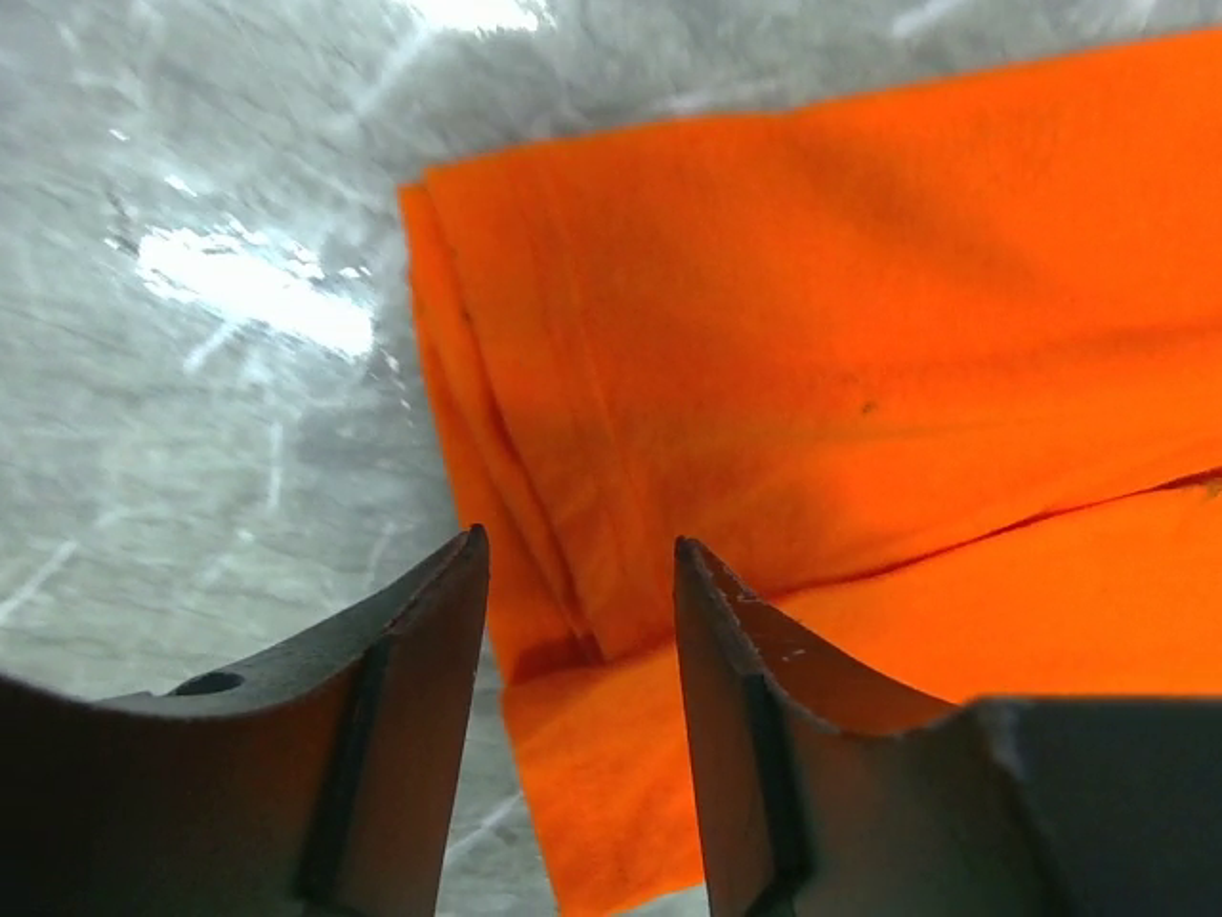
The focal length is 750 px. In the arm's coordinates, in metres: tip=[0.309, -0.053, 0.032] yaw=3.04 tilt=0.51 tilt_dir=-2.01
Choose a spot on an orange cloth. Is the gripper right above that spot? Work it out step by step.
Orange cloth: pixel (884, 344)
Spot straight below the gripper: (569, 515)
Error right in the picture ~ 0.068 m
Error up in the picture ~ 0.036 m
Picture right, in the arm's axes = (cos(yaw), sin(yaw)) = (cos(3.04), sin(3.04)) = (-0.995, 0.101)
Picture up, in the arm's axes = (-sin(yaw), cos(yaw)) = (-0.101, -0.995)
Move = error right * picture right + error up * picture up = 0.068 * (-0.995, 0.101) + 0.036 * (-0.101, -0.995) = (-0.071, -0.029) m
Goal = tip + move = (0.309, -0.053) + (-0.071, -0.029) = (0.238, -0.082) m
Distance to move = sqrt((-0.071)**2 + (-0.029)**2) = 0.077 m
Lined up (within 0.02 m)? 0.077 >= 0.02, so no
